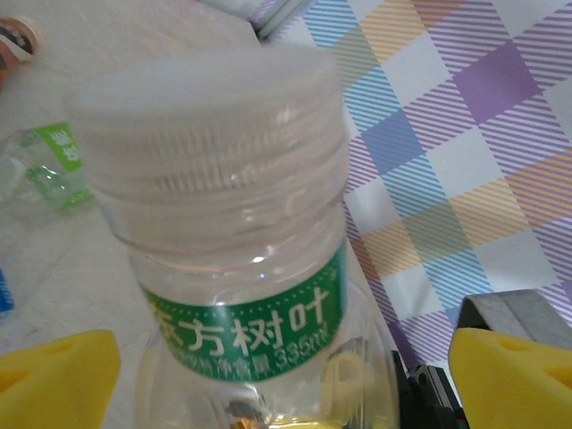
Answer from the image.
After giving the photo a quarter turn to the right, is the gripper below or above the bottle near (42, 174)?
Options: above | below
below
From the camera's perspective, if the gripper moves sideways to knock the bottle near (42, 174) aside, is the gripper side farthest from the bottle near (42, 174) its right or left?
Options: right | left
right
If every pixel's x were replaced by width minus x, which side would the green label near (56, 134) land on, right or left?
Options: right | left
right
